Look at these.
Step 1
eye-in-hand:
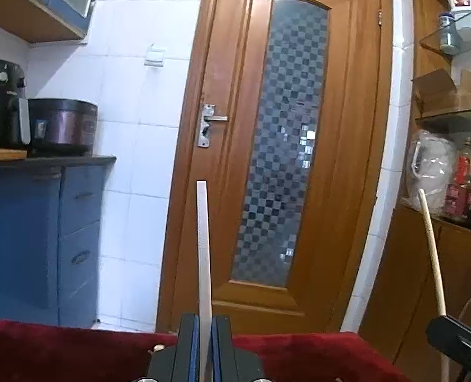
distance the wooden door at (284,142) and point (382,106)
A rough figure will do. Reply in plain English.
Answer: Straight-line distance, the wooden door at (284,142) to point (382,106): 48 centimeters.
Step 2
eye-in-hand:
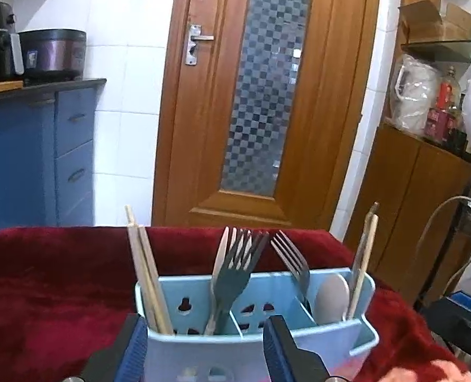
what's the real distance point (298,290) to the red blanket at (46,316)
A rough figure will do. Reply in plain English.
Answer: A straight line from point (298,290) to the red blanket at (46,316) would be 25 centimeters long.
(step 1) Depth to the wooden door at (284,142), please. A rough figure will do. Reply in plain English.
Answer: The depth of the wooden door at (284,142) is 134 centimeters.
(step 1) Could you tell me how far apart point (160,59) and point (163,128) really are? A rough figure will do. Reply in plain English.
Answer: Taking depth into account, point (160,59) and point (163,128) are 31 centimeters apart.
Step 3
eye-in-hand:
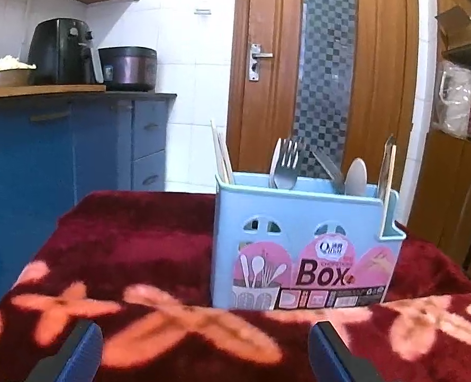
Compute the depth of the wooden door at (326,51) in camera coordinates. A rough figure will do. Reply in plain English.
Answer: The depth of the wooden door at (326,51) is 138 centimeters.
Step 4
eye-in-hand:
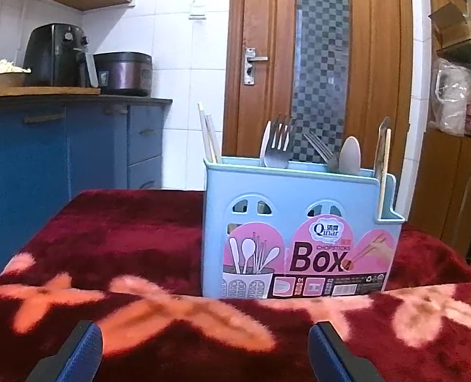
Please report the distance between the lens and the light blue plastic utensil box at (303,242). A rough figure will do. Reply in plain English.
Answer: Relative to the camera, the light blue plastic utensil box at (303,242) sits at a depth of 26 centimeters.
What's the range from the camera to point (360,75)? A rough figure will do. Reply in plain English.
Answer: The range from the camera to point (360,75) is 137 centimeters.
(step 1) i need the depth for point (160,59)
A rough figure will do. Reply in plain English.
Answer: The range from the camera to point (160,59) is 128 centimeters.
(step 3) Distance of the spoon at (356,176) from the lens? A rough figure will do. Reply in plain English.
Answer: Measured from the camera, the spoon at (356,176) is 27 centimeters away.
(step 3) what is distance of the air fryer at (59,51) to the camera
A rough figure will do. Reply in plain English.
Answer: The camera is separated from the air fryer at (59,51) by 93 centimeters.
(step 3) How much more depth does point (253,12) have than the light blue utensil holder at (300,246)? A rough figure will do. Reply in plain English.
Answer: The difference in camera distance, point (253,12) minus the light blue utensil holder at (300,246), is 109 centimeters.
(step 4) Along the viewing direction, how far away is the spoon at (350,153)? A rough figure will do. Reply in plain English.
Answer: The camera sees the spoon at (350,153) at a depth of 26 centimeters.
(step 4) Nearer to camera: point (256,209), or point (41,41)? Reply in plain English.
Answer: Of the two, point (256,209) and point (41,41), the one nearest the camera is point (256,209).
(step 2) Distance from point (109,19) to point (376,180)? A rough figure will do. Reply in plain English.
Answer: Taking depth into account, point (376,180) and point (109,19) are 130 centimeters apart.
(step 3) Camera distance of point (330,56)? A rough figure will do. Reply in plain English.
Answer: Measured from the camera, point (330,56) is 138 centimeters away.
